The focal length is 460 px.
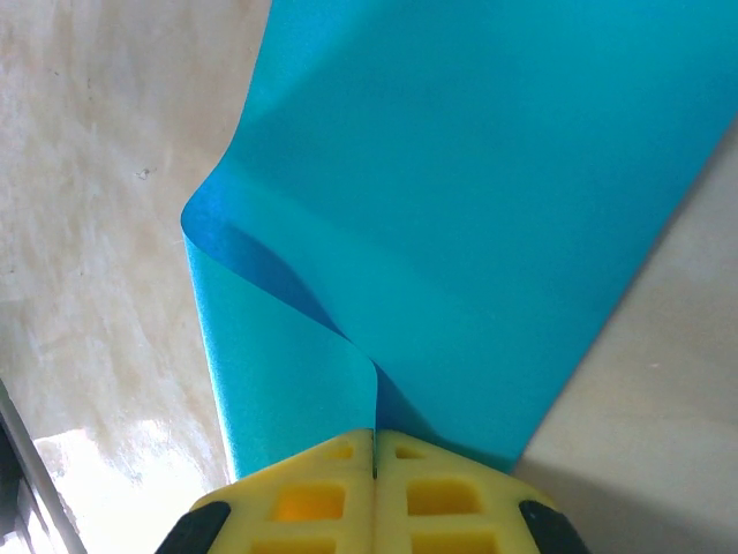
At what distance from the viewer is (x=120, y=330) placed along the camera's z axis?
0.17 metres

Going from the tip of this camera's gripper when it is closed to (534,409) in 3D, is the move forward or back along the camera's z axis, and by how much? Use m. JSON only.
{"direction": "back", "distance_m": 0.019}

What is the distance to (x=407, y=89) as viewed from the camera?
0.09 metres

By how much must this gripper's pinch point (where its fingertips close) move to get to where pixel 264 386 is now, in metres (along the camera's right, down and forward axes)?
(-0.026, -0.010, 0.017)

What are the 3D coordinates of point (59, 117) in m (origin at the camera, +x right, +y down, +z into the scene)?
(-0.138, -0.073, 0.199)

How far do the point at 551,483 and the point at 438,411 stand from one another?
0.86 inches

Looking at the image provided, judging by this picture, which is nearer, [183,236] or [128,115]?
[183,236]

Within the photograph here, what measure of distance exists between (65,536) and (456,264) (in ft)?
0.84

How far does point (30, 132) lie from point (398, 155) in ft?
0.75

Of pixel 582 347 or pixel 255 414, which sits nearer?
pixel 582 347

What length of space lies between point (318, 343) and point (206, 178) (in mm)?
61

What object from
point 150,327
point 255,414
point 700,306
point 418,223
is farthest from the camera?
point 150,327

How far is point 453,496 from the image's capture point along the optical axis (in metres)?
0.07

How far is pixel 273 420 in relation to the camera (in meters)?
0.11

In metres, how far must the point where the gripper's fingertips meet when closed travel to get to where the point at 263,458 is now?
0.03

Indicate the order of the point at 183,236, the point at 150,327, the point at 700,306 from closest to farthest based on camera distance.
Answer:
the point at 700,306 → the point at 183,236 → the point at 150,327

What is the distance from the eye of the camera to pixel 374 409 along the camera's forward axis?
0.303 feet

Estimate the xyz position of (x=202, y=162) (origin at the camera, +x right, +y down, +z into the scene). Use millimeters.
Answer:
(-48, -35, 131)

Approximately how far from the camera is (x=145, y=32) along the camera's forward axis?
0.15 metres

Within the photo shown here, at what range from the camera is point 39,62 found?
0.21m

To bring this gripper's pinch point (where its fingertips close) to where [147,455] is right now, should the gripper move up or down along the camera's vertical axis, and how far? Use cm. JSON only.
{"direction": "down", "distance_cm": 2.8}

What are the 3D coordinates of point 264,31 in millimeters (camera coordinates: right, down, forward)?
(-26, -62, 111)

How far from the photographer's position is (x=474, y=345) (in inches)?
3.14

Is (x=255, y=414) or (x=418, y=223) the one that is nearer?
(x=418, y=223)

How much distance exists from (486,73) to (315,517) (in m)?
0.08

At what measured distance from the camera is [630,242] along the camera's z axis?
65 mm
